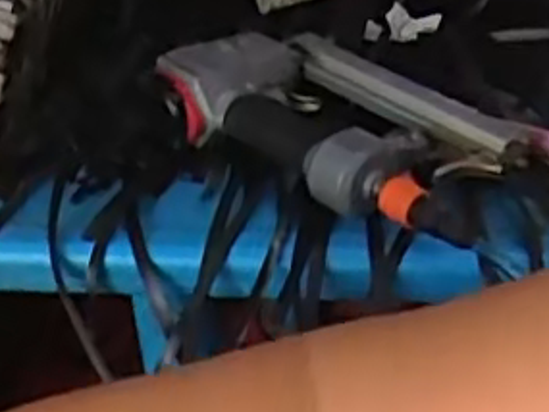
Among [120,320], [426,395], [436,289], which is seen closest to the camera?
[426,395]

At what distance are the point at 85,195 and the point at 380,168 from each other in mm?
215

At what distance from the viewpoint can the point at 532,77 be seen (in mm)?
865

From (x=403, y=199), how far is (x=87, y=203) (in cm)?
23.1

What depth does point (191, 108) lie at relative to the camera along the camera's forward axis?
757 mm

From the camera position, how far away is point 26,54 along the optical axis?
73.4 cm

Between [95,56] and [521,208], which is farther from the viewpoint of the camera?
[95,56]

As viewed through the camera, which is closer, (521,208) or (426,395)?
(426,395)

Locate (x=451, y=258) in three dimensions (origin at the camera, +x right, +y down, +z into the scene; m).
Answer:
(0.108, 0.032, 0.671)

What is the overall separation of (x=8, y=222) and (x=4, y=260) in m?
0.030

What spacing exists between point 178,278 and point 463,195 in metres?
0.191

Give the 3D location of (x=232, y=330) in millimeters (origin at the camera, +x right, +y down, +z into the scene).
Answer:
(-26, 78, 691)

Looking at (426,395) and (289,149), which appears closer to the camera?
(426,395)

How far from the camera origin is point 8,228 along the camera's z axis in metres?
0.740

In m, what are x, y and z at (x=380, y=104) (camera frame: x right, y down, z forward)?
(0.077, -0.073, 0.787)

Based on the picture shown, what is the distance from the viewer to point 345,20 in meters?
0.892

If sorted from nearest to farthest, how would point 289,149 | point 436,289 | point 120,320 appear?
point 436,289
point 289,149
point 120,320

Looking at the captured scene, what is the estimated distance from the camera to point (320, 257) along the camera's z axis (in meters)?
0.679

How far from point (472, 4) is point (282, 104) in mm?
212

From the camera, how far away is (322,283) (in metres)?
0.700

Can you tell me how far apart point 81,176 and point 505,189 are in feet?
0.979

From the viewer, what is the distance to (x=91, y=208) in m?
0.770

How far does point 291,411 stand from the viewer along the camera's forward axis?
30.6cm
